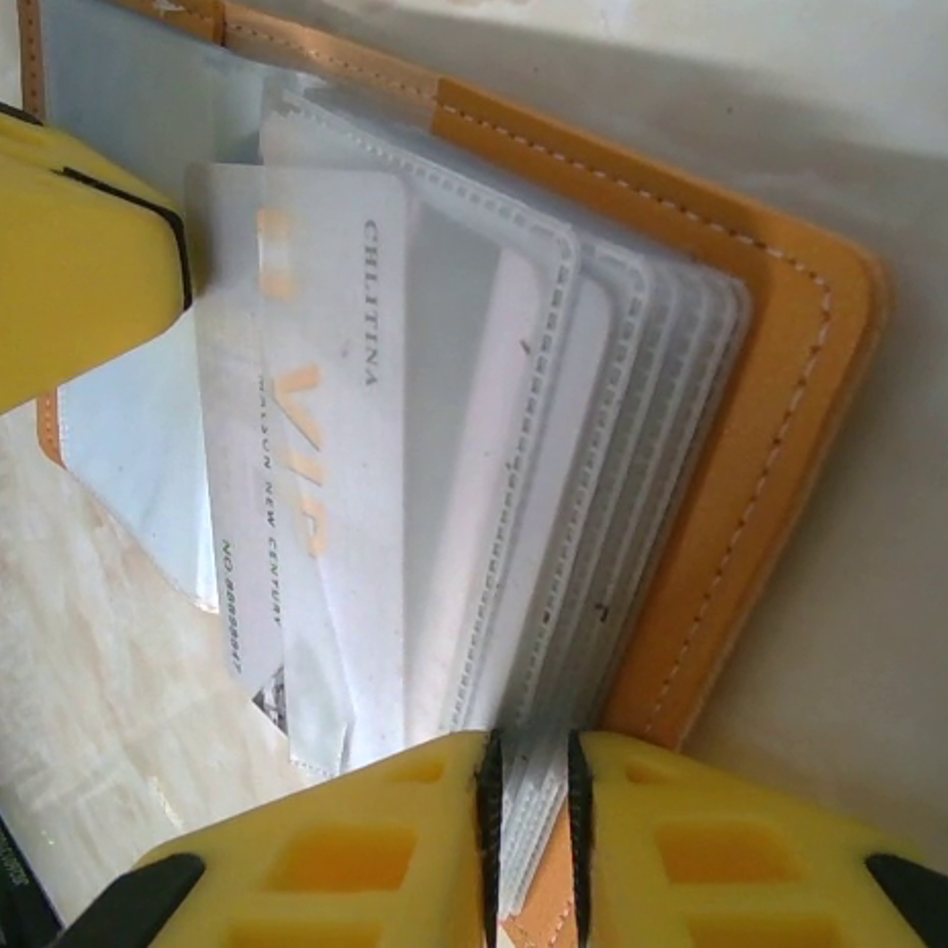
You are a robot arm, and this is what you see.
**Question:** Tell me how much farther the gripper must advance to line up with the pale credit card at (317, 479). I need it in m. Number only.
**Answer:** 0.026

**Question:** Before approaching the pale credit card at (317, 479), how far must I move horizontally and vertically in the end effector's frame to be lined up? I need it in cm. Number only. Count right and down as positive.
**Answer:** (-2.9, -2.5)

